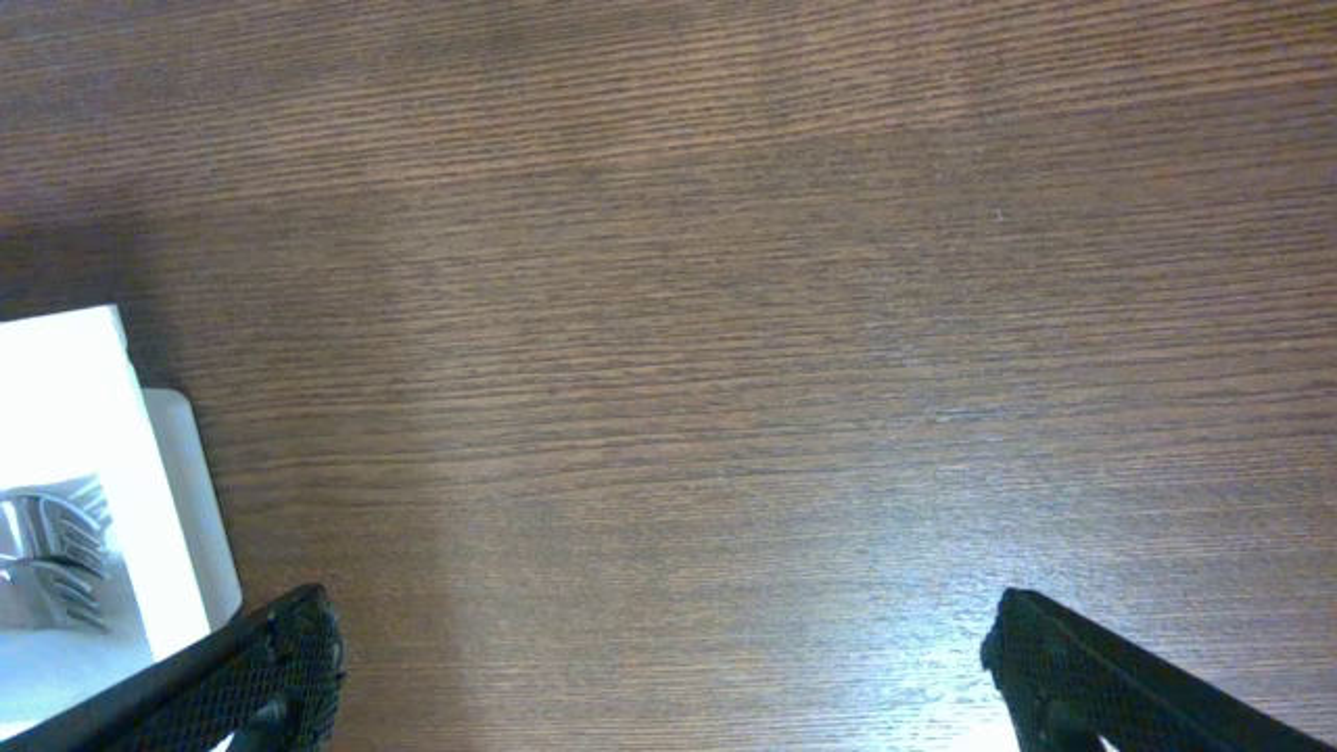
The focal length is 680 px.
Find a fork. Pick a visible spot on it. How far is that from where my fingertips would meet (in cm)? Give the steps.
Where the fingertips would meet: at (661, 622), depth ~ 9.5 cm
Fork: at (49, 529), depth ~ 23.0 cm
Ahead = object depth - fingertip depth = 23.0 - 9.5 = 13.5 cm
Right of the fingertips ~ -21.0 cm
Down from the fingertips ~ 1.9 cm
Distance = sqrt(ahead**2 + right**2 + down**2) = sqrt(13.5**2 + (-21.0)**2 + 1.9**2) = 25.0 cm
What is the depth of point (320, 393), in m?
0.23
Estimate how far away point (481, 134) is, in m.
0.21
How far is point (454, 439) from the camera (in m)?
0.23
